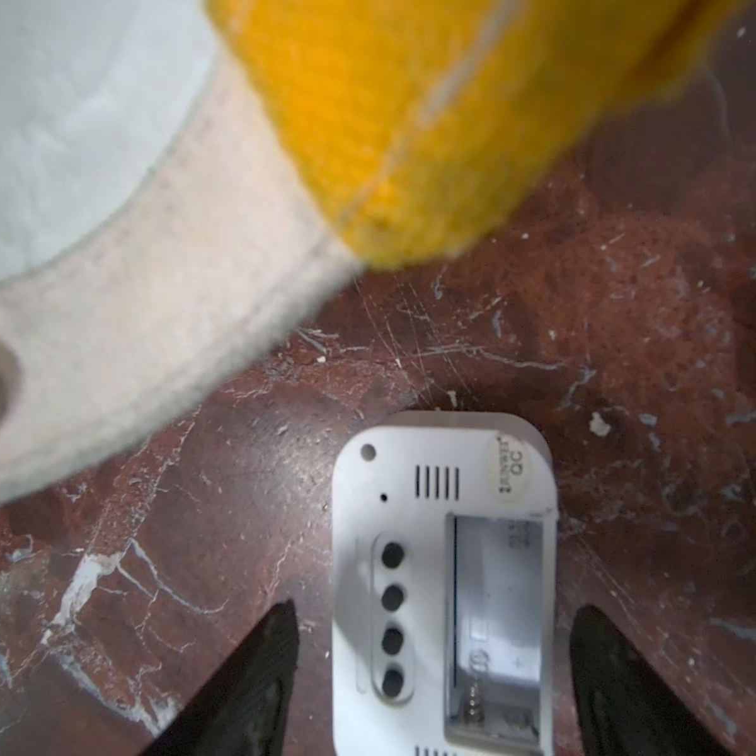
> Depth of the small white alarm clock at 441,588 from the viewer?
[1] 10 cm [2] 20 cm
1
